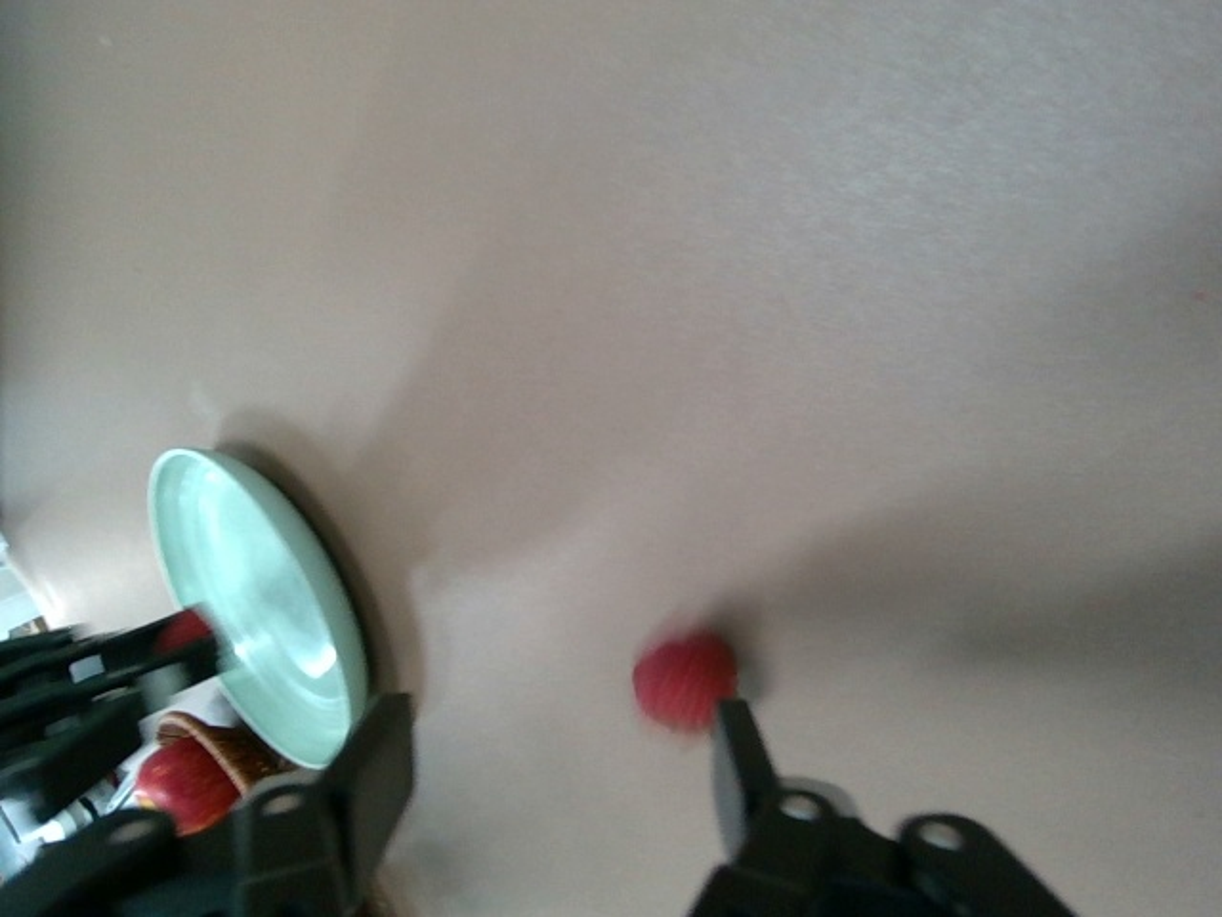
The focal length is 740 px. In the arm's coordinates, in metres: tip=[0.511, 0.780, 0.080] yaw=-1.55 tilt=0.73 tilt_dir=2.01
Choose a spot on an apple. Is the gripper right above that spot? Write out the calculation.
Apple: at (180, 778)
Going straight down, the gripper lands at: (743, 581)
Offset right in the picture: about -0.366 m
Offset up in the picture: about -0.258 m
Picture right, in the arm's axes = (cos(yaw), sin(yaw)) = (cos(-1.55), sin(-1.55)) = (0.021, -1.000)
Picture up, in the arm's axes = (-sin(yaw), cos(yaw)) = (1.000, 0.021)
Move = offset right * picture right + offset up * picture up = -0.366 * (0.021, -1.000) + (-0.258) * (1.000, 0.021) = (-0.266, 0.361) m
Goal = tip + move = (0.511, 0.780) + (-0.266, 0.361) = (0.245, 1.141) m
Length of the move = sqrt((-0.266)^2 + 0.361^2) = 0.448 m
Lined up (within 0.02 m)? 0.448 >= 0.02, so no
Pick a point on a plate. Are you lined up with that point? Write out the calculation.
Plate: at (239, 553)
Going straight down, the gripper lands at: (743, 581)
Offset right in the picture: about -0.315 m
Offset up in the picture: about -0.092 m (measured parallel to the ground, though from here the point appears above the landing spot)
Picture right, in the arm's axes = (cos(yaw), sin(yaw)) = (cos(-1.55), sin(-1.55)) = (0.021, -1.000)
Picture up, in the arm's axes = (-sin(yaw), cos(yaw)) = (1.000, 0.021)
Move = offset right * picture right + offset up * picture up = -0.315 * (0.021, -1.000) + (-0.092) * (1.000, 0.021) = (-0.099, 0.313) m
Goal = tip + move = (0.511, 0.780) + (-0.099, 0.313) = (0.412, 1.093) m
Length of the move = sqrt((-0.099)^2 + 0.313^2) = 0.328 m
Lined up (within 0.02 m)? 0.328 >= 0.02, so no
